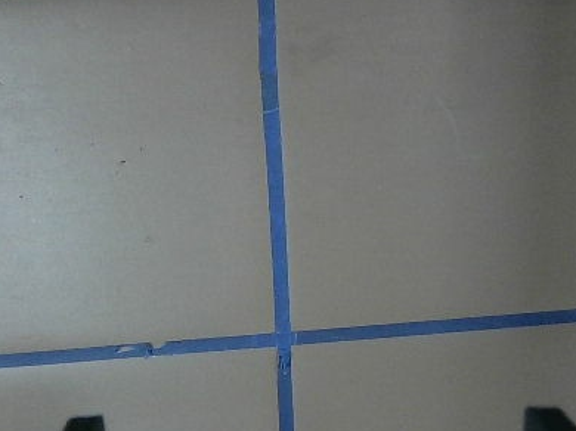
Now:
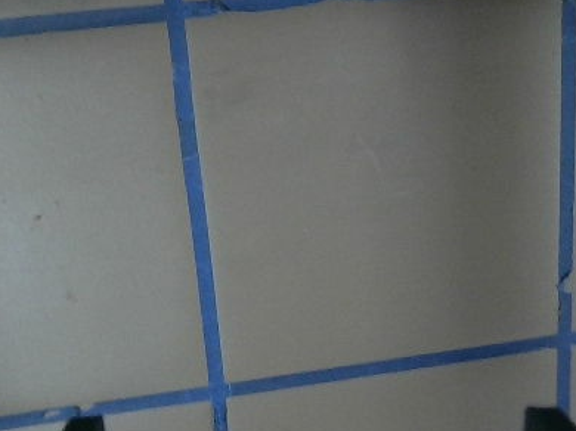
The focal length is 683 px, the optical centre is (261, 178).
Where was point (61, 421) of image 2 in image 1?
[132, 357]
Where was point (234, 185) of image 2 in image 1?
[311, 140]
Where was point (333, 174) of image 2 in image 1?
[409, 135]
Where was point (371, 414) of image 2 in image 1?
[431, 372]
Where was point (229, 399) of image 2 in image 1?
[294, 346]
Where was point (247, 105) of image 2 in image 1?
[329, 62]
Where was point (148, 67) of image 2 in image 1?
[235, 20]
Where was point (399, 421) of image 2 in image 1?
[458, 381]
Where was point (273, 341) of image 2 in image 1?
[340, 295]
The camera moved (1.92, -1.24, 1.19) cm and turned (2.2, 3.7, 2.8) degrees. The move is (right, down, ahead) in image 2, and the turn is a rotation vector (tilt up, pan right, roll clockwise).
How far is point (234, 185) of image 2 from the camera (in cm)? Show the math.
Same point in image 1: (311, 140)
Lens distortion: small
Without the rotation = (311, 140) rotated by (-2.2, -3.7, -2.8) degrees = (266, 165)
Disparity in x = 266 − 234 = 32 px
Pixels from centre = 266 − 261 = 5 px
Depth = (focal length × move right − pixels from centre × move ahead) / disparity = (683 × 1.92 − 5 × 1.19) / 32 = (1311.36 − 5.95) / 32 = 1305.41 / 32 = 40.8 cm
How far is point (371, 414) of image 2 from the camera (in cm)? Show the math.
Same point in image 1: (431, 372)
Lens distortion: small
Without the rotation = (431, 372) rotated by (-2.2, -3.7, -2.8) degrees = (396, 390)
Disparity in x = 396 − 371 = 25 px
Pixels from centre = 396 − 261 = 135 px
Depth = (focal length × move right − pixels from centre × move ahead) / disparity = (683 × 1.92 − 135 × 1.19) / 25 = (1311.36 − 160.65) / 25 = 1150.71 / 25 = 46.0 cm
